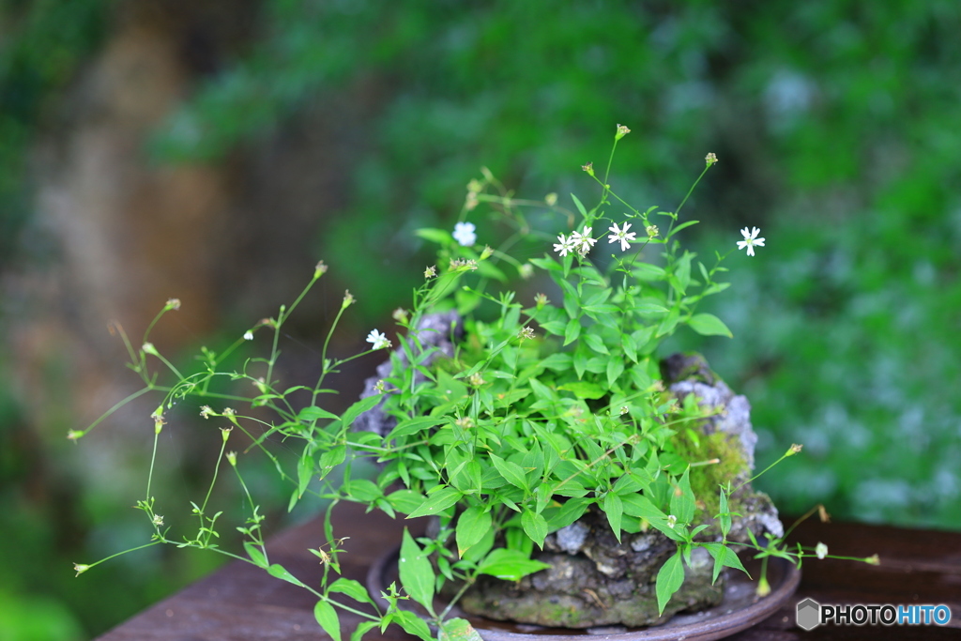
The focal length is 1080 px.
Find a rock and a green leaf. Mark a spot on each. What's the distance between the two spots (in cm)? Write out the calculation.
Rock: pixel (639, 557), depth: about 47.9 cm
Green leaf: pixel (416, 572), depth: about 48.3 cm
Difference across the image: about 9.9 cm
Depth difference = 48.3 - 47.9 = 0.4 cm
Distance = sqrt(difference across the image^2 + depth difference^2) = sqrt(9.9^2 + 0.4^2) = 9.9 cm
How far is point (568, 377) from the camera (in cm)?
49.7
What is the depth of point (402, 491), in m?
0.476
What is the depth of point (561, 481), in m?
0.441
